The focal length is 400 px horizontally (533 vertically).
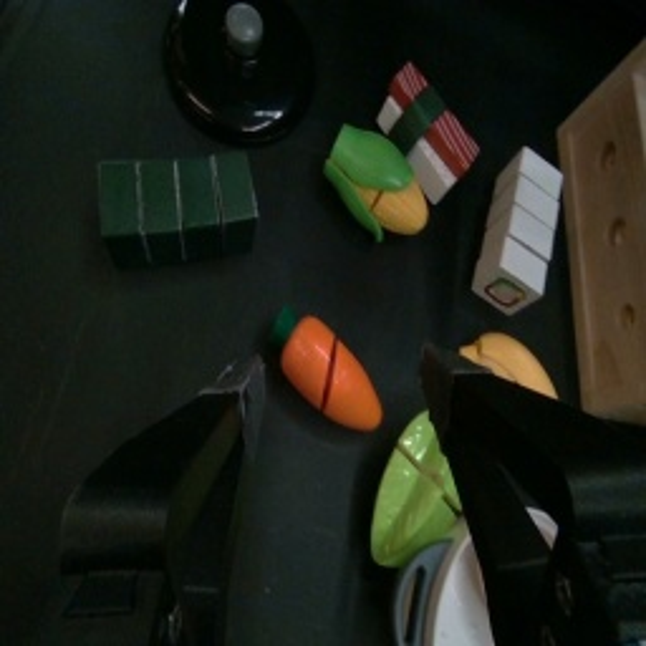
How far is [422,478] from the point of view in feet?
0.745

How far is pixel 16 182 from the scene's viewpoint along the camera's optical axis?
9.71 inches

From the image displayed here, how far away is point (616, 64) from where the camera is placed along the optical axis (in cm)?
42.1

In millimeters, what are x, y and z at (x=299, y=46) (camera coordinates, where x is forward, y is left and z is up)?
(310, 20, 162)

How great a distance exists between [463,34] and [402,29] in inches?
2.54

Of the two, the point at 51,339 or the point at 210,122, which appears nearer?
the point at 51,339

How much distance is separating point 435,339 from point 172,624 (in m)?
0.245

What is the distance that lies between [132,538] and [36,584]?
191 millimetres

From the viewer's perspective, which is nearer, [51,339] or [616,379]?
[51,339]

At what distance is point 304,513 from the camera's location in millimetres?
242

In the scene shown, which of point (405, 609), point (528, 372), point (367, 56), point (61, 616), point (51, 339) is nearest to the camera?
point (61, 616)

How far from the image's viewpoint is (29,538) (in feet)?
0.679

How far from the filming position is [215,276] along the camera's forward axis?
0.264 meters

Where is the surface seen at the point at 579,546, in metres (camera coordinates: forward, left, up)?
(0.071, -0.046, -0.030)

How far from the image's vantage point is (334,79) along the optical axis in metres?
0.328

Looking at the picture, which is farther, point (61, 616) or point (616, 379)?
point (616, 379)

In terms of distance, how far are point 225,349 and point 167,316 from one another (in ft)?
0.130

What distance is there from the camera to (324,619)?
231 mm

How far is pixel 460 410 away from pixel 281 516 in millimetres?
156

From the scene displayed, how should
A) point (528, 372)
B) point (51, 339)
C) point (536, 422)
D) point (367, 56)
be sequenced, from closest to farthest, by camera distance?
point (536, 422), point (51, 339), point (528, 372), point (367, 56)

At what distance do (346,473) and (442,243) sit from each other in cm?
15.4

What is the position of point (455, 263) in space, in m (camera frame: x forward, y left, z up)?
(0.310, -0.102, 0.034)

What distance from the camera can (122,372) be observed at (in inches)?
9.31
